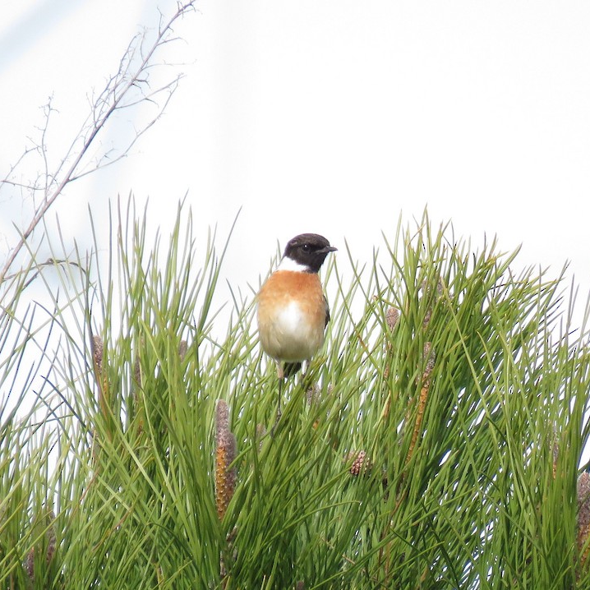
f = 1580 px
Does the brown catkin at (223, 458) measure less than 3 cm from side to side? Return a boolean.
true

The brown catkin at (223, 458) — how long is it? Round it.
around 8 cm

